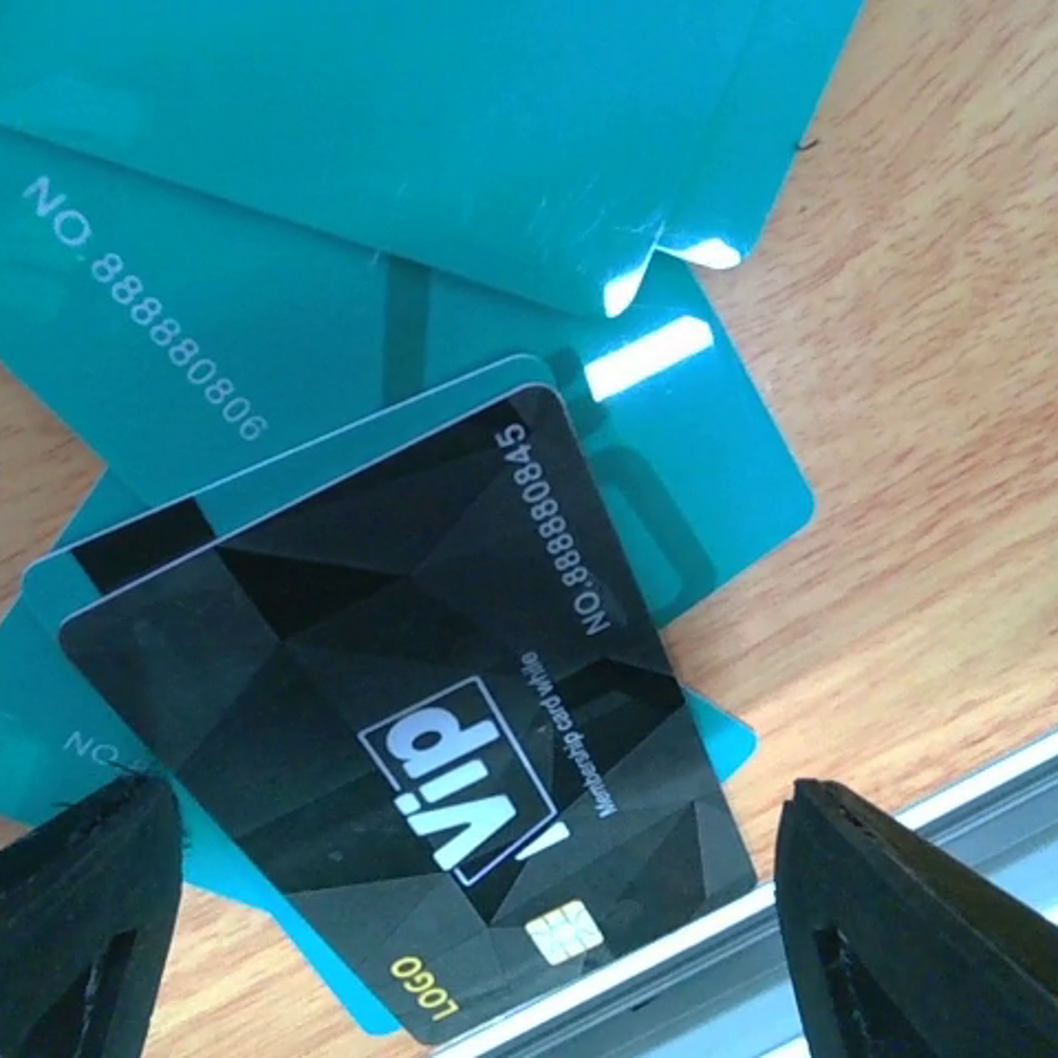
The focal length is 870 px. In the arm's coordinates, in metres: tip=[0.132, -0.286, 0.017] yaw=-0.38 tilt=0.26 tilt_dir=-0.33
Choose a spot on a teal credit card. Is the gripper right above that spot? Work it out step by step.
Teal credit card: at (197, 331)
Going straight down, the gripper lands at: (462, 785)
Gap right in the picture ≈ -0.023 m
Gap up in the picture ≈ 0.054 m
Picture right, in the arm's axes = (cos(yaw), sin(yaw)) = (cos(-0.38), sin(-0.38)) = (0.929, -0.371)
Picture up, in the arm's axes = (-sin(yaw), cos(yaw)) = (0.371, 0.929)
Move = gap right × picture right + gap up × picture up = -0.023 × (0.929, -0.371) + 0.054 × (0.371, 0.929) = (-0.001, 0.059) m
Target = tip + move = (0.132, -0.286) + (-0.001, 0.059) = (0.131, -0.227) m
Distance to move = √((-0.001)² + 0.059²) = 0.059 m
Lined up (within 0.02 m)? 0.059 ≥ 0.02, so no
